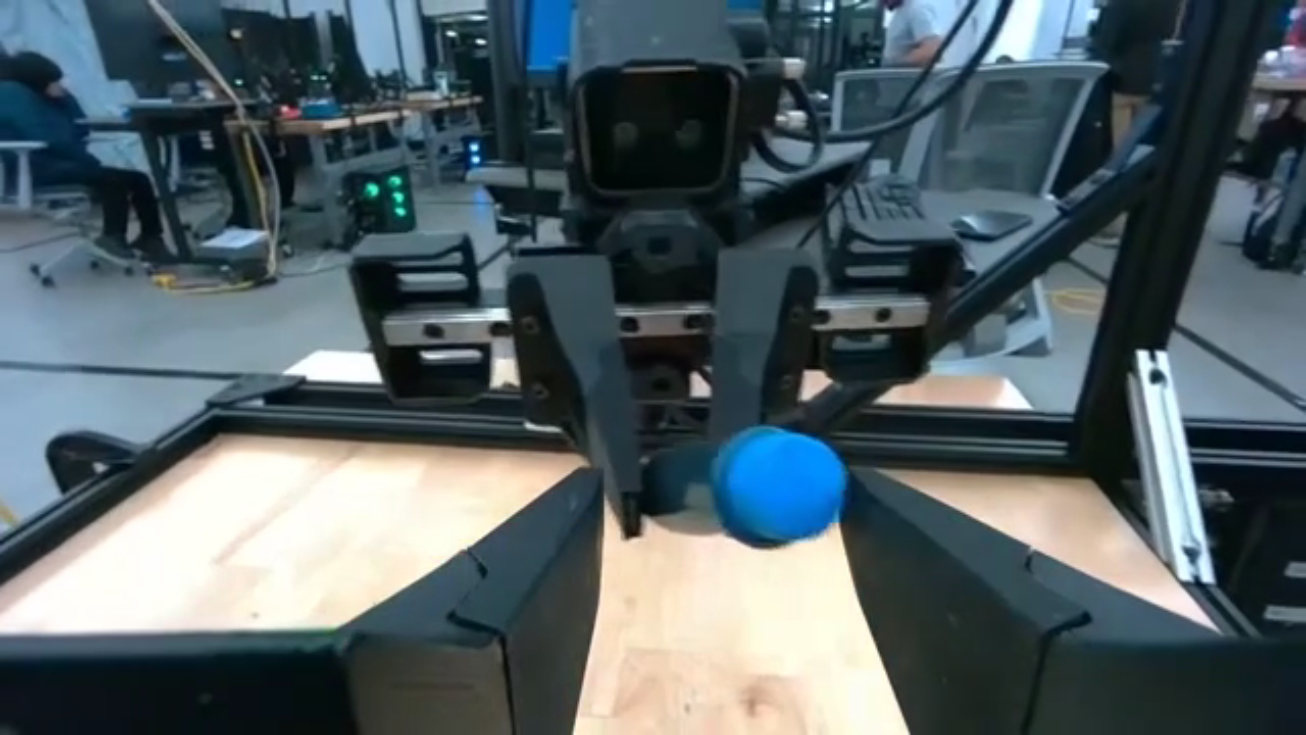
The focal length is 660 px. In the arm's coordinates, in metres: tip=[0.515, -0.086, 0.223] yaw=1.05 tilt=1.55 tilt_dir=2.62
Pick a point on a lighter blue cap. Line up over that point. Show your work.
Lighter blue cap: at (776, 484)
Spot straight below the gripper: (719, 490)
Gap right in the image: about 0.007 m
Gap up in the image: about -0.011 m
Image right, in the arm's axes = (cos(yaw), sin(yaw)) = (cos(1.05), sin(1.05)) = (0.498, 0.867)
Image up, in the arm's axes = (-sin(yaw), cos(yaw)) = (-0.867, 0.498)
Move = gap right * image right + gap up * image up = 0.007 * (0.498, 0.867) + (-0.011) * (-0.867, 0.498) = (0.013, 0.001) m
New position = tip + move = (0.515, -0.086) + (0.013, 0.001) = (0.528, -0.085) m
Distance to move = sqrt(0.013^2 + 0.001^2) = 0.013 m
Lined up before the move (within 0.02 m)? 0.013 < 0.02, so yes
